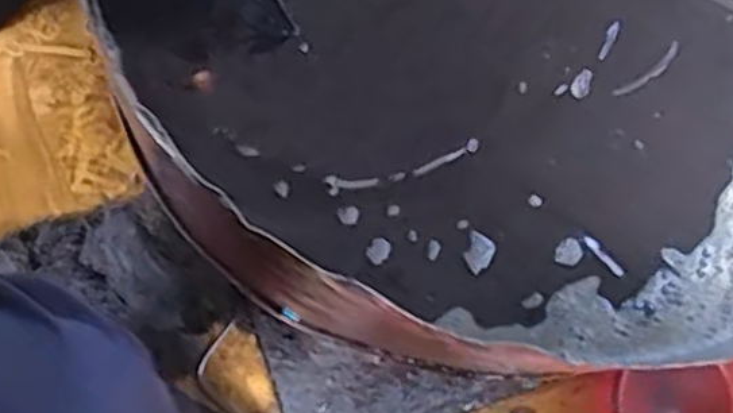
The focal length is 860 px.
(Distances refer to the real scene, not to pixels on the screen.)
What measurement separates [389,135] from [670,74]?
0.570 ft

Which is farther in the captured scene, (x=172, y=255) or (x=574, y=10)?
(x=172, y=255)

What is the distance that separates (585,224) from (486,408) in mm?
314

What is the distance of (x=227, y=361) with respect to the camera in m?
0.751

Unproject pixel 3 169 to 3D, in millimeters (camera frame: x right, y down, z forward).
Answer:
(-330, -34, 760)

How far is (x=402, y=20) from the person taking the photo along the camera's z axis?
1.701ft

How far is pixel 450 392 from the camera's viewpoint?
0.745 m

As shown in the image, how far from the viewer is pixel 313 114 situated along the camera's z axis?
498 mm

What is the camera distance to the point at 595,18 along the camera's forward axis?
523 millimetres

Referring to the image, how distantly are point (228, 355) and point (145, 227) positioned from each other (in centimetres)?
14.1

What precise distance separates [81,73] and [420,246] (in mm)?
440

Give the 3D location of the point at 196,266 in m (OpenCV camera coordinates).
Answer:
(-0.141, 0.050, 0.702)

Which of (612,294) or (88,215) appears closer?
(612,294)

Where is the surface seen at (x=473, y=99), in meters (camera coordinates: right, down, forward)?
(0.061, -0.062, 0.505)

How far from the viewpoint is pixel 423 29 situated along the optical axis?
51.7cm

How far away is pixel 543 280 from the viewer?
1.609ft

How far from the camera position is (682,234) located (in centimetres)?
50.5

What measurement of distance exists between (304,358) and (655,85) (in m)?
0.369

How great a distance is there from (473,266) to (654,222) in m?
0.108

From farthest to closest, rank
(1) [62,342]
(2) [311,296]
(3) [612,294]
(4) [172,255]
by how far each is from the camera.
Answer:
(4) [172,255], (2) [311,296], (3) [612,294], (1) [62,342]

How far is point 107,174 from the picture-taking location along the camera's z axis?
76.9cm

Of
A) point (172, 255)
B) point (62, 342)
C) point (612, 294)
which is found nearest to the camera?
point (62, 342)

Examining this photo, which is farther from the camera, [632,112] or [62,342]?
[632,112]
